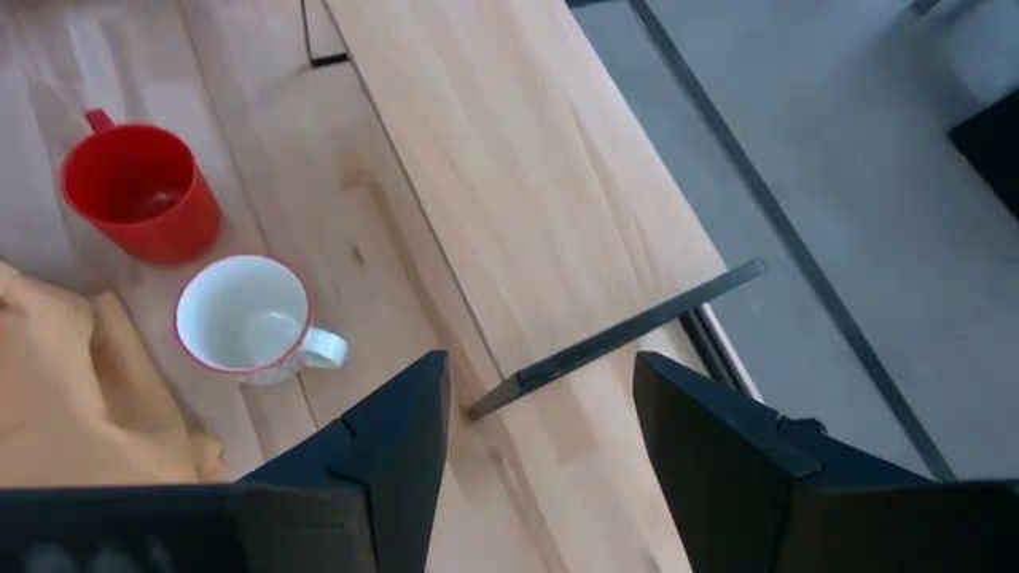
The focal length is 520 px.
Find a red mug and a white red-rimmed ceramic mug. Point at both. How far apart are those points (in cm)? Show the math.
Red mug: at (132, 182), depth ≈ 41.7 cm
White red-rimmed ceramic mug: at (249, 335), depth ≈ 43.2 cm
Offset across the image ≈ 15.3 cm
Depth offset = 43.2 - 41.7 = 1.5 cm
Straight-line distance = √(offset across the image² + depth offset²) = √(15.3² + 1.5²) = 15.4 cm
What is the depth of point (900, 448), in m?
1.57
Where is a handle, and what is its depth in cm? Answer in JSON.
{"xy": [324, 349], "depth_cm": 36.0}
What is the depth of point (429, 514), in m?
0.09
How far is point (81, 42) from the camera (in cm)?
47.5
